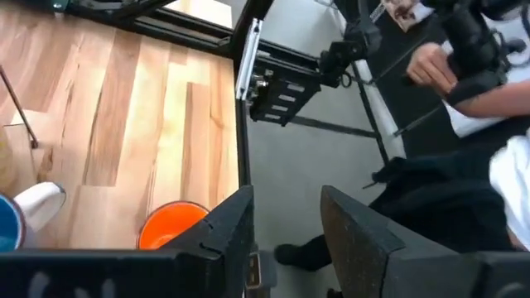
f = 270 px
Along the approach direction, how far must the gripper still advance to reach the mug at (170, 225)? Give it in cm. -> 15.0 cm
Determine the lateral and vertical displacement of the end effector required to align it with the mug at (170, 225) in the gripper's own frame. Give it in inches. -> left by 4.6 in / down by 4.7 in
